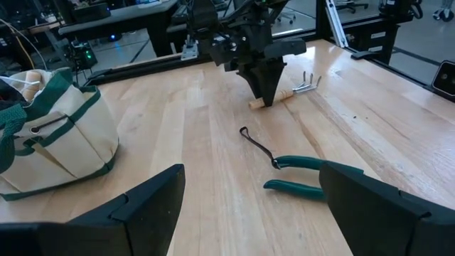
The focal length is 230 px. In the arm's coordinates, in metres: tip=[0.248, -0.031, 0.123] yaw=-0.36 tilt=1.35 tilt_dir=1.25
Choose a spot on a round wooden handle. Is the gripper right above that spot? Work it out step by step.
Round wooden handle: at (283, 94)
Where the gripper would land: below the image
Offset right in the image ≈ 0.072 m
Offset up in the image ≈ 0.318 m
Image right, in the arm's axes = (cos(yaw), sin(yaw)) = (cos(-0.36), sin(-0.36)) = (0.936, -0.352)
Image up, in the arm's axes = (-sin(yaw), cos(yaw)) = (0.352, 0.936)
Move = offset right · image right + offset up · image up = 0.072 · (0.936, -0.352) + 0.318 · (0.352, 0.936) = (0.179, 0.272) m
Target = tip + move = (0.248, -0.031) + (0.179, 0.272) = (0.427, 0.241) m
Distance to move = √(0.179² + 0.272²) = 0.326 m
Lined up (within 0.02 m)? 0.326 ≥ 0.02, so no
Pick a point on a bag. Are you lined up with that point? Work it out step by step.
Bag: at (59, 136)
Where the gripper would land: below the image
Offset right in the image ≈ -0.217 m
Offset up in the image ≈ 0.135 m
Image right, in the arm's axes = (cos(yaw), sin(yaw)) = (cos(-0.36), sin(-0.36)) = (0.936, -0.352)
Image up, in the arm's axes = (-sin(yaw), cos(yaw)) = (0.352, 0.936)
Move = offset right · image right + offset up · image up = -0.217 · (0.936, -0.352) + 0.135 · (0.352, 0.936) = (-0.156, 0.203) m
Target = tip + move = (0.248, -0.031) + (-0.156, 0.203) = (0.092, 0.172) m
Distance to move = √((-0.156)² + 0.203²) = 0.256 m
Lined up (within 0.02 m)? 0.256 ≥ 0.02, so no
